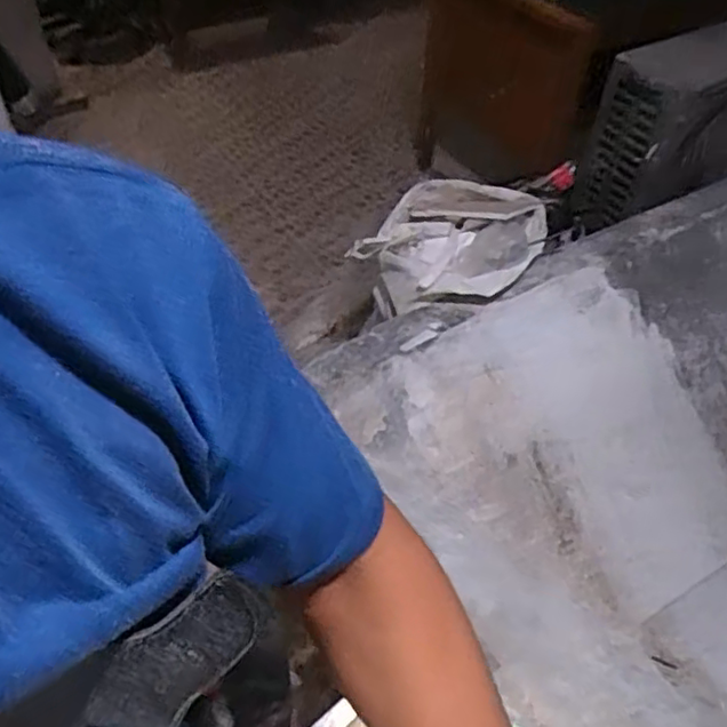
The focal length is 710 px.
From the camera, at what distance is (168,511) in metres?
0.284

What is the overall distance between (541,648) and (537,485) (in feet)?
1.169

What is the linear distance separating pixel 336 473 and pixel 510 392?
3.446ft

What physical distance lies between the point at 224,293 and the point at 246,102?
8.622 ft

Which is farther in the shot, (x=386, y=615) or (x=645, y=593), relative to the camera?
(x=645, y=593)

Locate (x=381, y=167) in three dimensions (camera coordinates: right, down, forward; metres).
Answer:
(0.061, -0.676, 2.444)

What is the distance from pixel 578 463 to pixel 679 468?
0.855ft

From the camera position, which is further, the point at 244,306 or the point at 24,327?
the point at 244,306

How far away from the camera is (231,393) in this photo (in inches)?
12.00

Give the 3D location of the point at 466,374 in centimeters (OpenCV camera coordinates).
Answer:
(19.6, 2.1, 134.4)

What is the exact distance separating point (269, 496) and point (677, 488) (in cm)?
139.4

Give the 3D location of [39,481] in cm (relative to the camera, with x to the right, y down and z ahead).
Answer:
(-10.7, 3.9, 23.4)

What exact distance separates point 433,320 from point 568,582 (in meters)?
0.576

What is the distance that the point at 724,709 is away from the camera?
158.0cm

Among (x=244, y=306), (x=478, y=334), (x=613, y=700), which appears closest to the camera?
(x=244, y=306)

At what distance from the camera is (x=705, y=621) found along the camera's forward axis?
5.155ft

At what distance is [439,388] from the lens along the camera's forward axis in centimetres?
132.9

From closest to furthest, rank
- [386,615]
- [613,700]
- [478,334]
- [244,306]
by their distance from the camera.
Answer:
[244,306] → [386,615] → [613,700] → [478,334]

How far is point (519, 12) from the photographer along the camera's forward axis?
6.007 ft

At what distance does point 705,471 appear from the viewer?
1.553 metres

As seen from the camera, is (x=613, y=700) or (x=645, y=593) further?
(x=645, y=593)

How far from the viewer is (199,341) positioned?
0.279 meters

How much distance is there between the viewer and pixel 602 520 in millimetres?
1445
